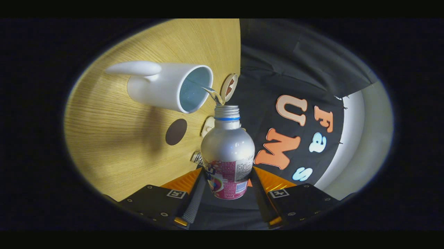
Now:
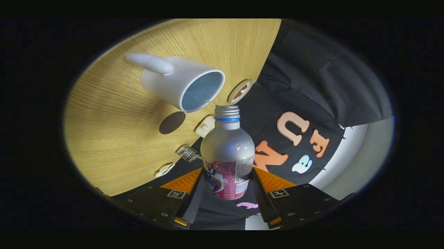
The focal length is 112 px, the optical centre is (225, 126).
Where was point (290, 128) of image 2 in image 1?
[291, 110]
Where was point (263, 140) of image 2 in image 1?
[270, 127]
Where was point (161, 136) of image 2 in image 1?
[170, 148]
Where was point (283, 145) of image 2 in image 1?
[291, 128]
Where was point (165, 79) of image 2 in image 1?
[153, 84]
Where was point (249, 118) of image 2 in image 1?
[248, 110]
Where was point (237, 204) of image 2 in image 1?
hidden
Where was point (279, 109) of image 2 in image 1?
[273, 95]
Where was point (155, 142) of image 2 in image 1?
[167, 155]
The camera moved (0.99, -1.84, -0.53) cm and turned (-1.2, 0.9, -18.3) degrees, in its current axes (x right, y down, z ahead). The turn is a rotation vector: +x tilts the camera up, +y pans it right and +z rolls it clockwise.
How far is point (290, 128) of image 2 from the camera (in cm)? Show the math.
Same point in image 1: (291, 110)
Lens distortion: too large to triangulate
Estimated depth: about 65.0 cm
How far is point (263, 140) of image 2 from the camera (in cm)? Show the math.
Same point in image 1: (270, 127)
Lens distortion: small
Without the rotation = (270, 127) rotated by (1.2, -0.9, 18.3) degrees = (266, 138)
Parallax in x = 266 - 263 = 3 px, too small to triangulate
Estimated depth: about 67.3 cm
